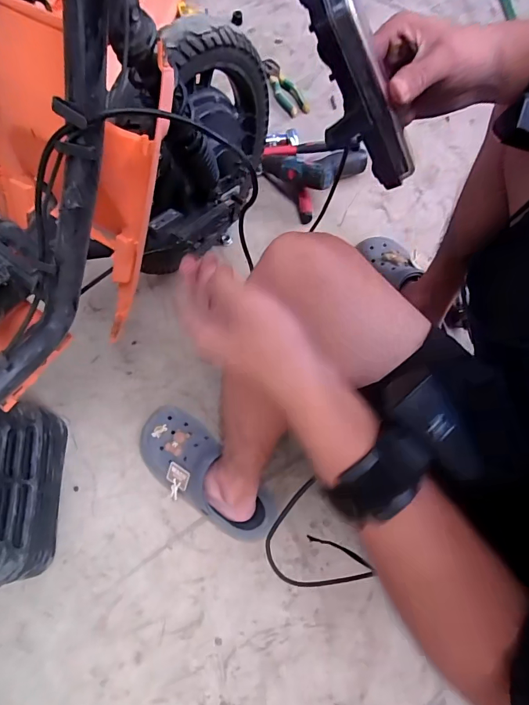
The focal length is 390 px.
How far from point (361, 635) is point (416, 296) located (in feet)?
1.823

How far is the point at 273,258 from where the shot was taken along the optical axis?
0.374m

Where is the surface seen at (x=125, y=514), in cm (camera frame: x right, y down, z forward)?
(-24.4, 28.6, 63.0)

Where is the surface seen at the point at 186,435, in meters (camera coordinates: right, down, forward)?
(-0.134, 0.145, 0.625)

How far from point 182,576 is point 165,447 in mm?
213

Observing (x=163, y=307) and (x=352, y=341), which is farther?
(x=163, y=307)

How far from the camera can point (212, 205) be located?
598mm

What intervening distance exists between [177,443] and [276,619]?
0.318 meters

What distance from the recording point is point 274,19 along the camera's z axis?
1.156 metres

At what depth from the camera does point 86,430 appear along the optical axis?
2.195 ft

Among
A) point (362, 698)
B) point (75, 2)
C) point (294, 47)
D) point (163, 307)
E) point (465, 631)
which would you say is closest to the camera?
point (465, 631)

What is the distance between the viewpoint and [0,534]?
463 mm

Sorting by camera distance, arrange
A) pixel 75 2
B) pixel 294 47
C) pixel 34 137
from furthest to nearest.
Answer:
pixel 294 47 → pixel 34 137 → pixel 75 2

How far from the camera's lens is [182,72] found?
0.505 meters

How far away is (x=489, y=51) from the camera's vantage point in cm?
32.6

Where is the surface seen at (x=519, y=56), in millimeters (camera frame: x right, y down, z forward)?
(200, -232, 339)

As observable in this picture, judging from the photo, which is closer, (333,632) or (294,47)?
(333,632)

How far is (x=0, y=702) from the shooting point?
1.705 feet

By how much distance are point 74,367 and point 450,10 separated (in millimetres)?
1434

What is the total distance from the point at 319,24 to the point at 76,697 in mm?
848

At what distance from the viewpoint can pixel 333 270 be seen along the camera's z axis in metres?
0.368

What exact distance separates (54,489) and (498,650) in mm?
609
